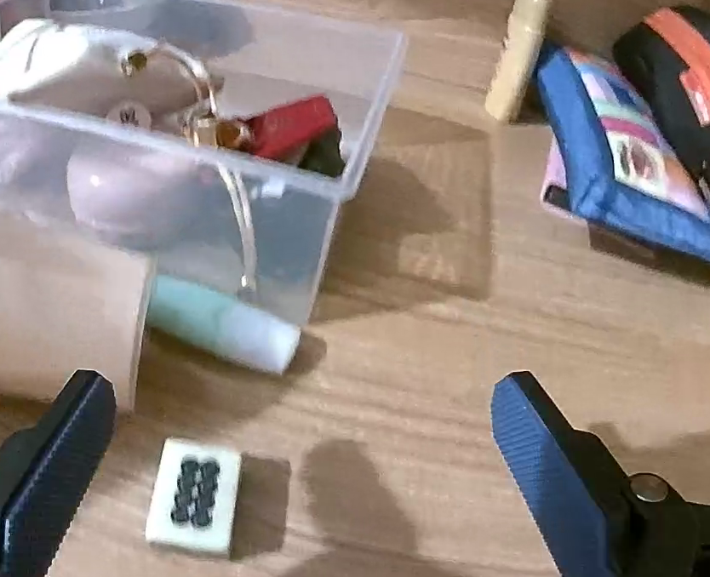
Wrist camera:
Along the optical axis, the point at <105, 105> is offset behind the point at <226, 545> by 5.8 cm.
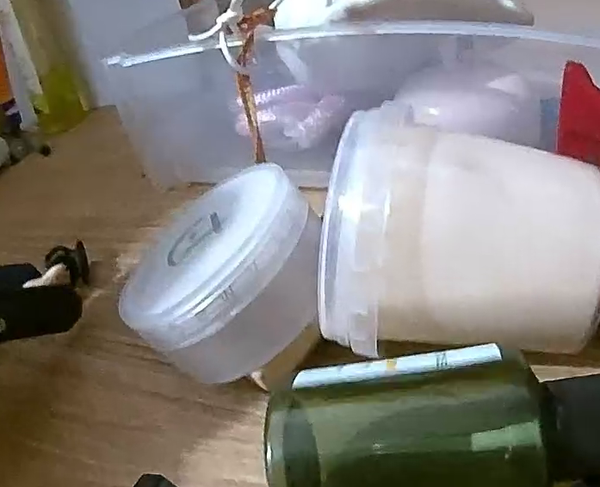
Along the optical axis, the point at <192, 194> is offset behind the point at <192, 454> by 12.0 cm.
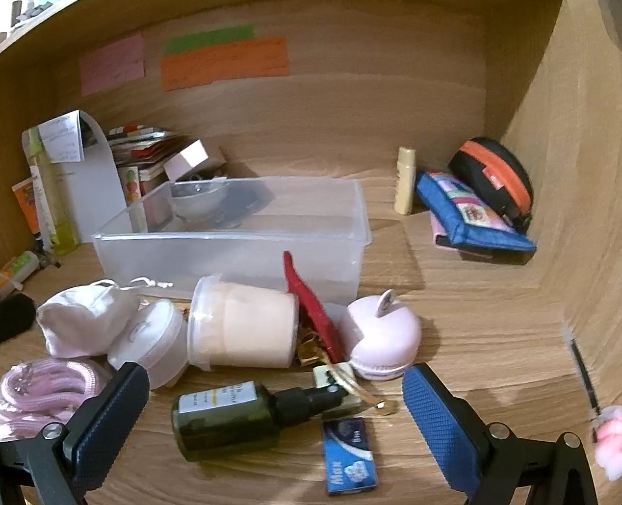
Along the optical axis, the point at <400, 183> is offset behind the point at <504, 171> by 13.2 cm.
